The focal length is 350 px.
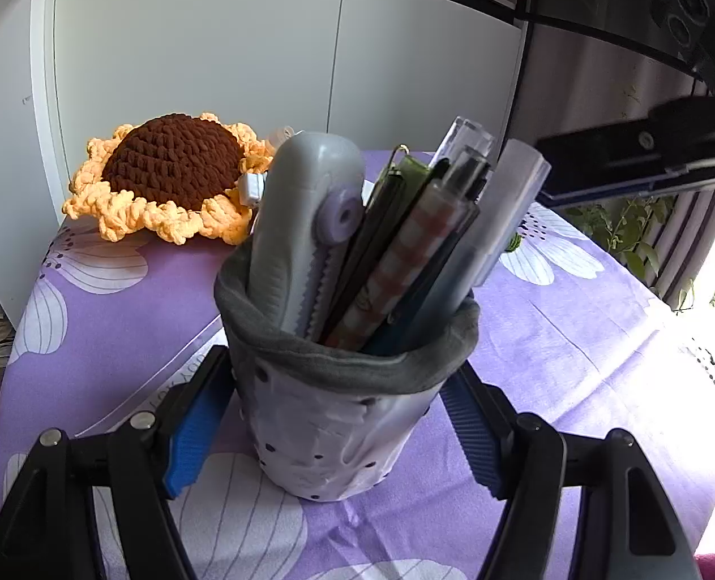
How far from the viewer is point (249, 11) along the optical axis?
424 mm

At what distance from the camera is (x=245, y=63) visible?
48.7 centimetres

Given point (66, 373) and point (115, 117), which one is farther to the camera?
point (115, 117)

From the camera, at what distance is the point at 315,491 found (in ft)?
0.390

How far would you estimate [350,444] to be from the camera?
89 millimetres

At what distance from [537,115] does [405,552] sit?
3.334 feet

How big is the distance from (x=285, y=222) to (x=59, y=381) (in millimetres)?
180

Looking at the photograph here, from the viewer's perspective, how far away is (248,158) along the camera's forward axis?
0.883 ft

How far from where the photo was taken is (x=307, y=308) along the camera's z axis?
0.091 metres

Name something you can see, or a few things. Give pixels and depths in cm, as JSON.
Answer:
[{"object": "grey utility knife", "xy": [307, 226], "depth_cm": 7.7}, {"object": "crocheted sunflower", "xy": [168, 176], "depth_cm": 22.5}, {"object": "checked pen", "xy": [409, 255], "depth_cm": 8.1}, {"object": "pen holder", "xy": [338, 419], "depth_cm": 7.9}, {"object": "purple flowered tablecloth", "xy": [582, 345], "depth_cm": 22.8}]

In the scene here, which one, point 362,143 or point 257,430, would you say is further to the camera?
point 362,143

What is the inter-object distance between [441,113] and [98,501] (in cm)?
87.9

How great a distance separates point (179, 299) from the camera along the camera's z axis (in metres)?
0.210

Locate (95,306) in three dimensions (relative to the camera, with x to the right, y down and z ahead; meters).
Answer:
(-0.178, 0.015, 0.189)

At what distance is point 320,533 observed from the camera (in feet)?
0.391

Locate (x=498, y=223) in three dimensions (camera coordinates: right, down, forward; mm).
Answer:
(33, -15, 74)

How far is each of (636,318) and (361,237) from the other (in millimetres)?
329

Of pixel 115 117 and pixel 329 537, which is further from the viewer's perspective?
pixel 115 117
